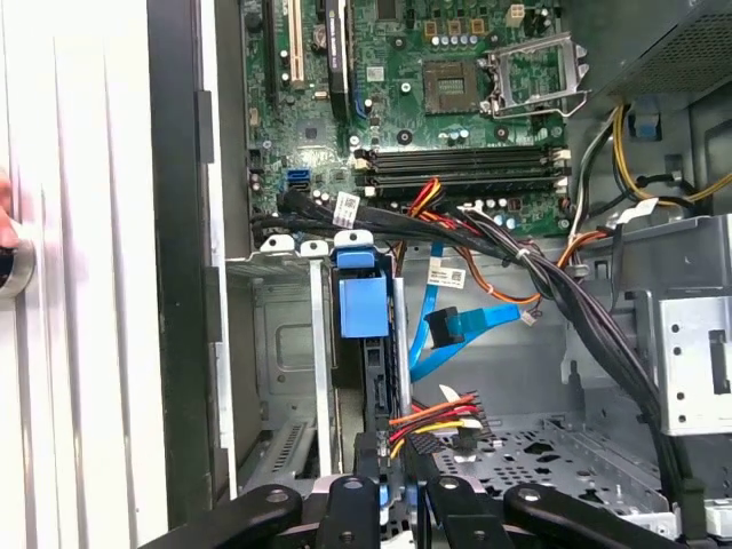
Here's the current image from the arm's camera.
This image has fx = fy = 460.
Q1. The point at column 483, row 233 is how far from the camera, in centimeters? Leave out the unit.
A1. 29

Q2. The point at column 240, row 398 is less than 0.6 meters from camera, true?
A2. yes

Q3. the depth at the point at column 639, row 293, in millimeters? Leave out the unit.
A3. 271

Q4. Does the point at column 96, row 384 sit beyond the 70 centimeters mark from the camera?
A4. no

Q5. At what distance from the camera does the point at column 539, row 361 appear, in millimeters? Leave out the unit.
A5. 359

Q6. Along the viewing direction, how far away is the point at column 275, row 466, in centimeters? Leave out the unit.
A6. 26

